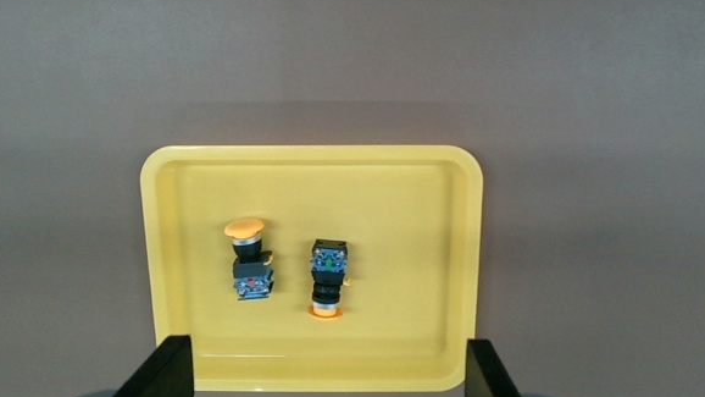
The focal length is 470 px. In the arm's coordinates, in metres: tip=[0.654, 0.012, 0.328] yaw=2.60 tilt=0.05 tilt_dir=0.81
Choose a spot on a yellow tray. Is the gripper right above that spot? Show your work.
Yellow tray: pixel (404, 204)
Spot straight below the gripper: (354, 186)
Offset right in the picture ≈ 0.051 m
Offset up in the picture ≈ -0.019 m
Picture right, in the arm's axes = (cos(yaw), sin(yaw)) = (cos(2.60), sin(2.60)) = (-0.857, 0.516)
Picture up, in the arm's axes = (-sin(yaw), cos(yaw)) = (-0.516, -0.857)
Move = offset right * picture right + offset up * picture up = 0.051 * (-0.857, 0.516) + (-0.019) * (-0.516, -0.857) = (-0.034, 0.043) m
Goal = tip + move = (0.654, 0.012) + (-0.034, 0.043) = (0.620, 0.055) m
Distance to move = sqrt((-0.034)^2 + 0.043^2) = 0.055 m
Lined up (within 0.02 m)? 0.055 >= 0.02, so no
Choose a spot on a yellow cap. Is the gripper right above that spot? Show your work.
Yellow cap: pixel (242, 229)
Spot straight below the gripper: (354, 186)
Offset right in the picture ≈ -0.110 m
Offset up in the picture ≈ -0.036 m
Picture right, in the arm's axes = (cos(yaw), sin(yaw)) = (cos(2.60), sin(2.60)) = (-0.857, 0.516)
Picture up, in the arm's axes = (-sin(yaw), cos(yaw)) = (-0.516, -0.857)
Move = offset right * picture right + offset up * picture up = -0.110 * (-0.857, 0.516) + (-0.036) * (-0.516, -0.857) = (0.113, -0.026) m
Goal = tip + move = (0.654, 0.012) + (0.113, -0.026) = (0.767, -0.014) m
Distance to move = sqrt(0.113^2 + (-0.026)^2) = 0.116 m
Lined up (within 0.02 m)? 0.116 >= 0.02, so no
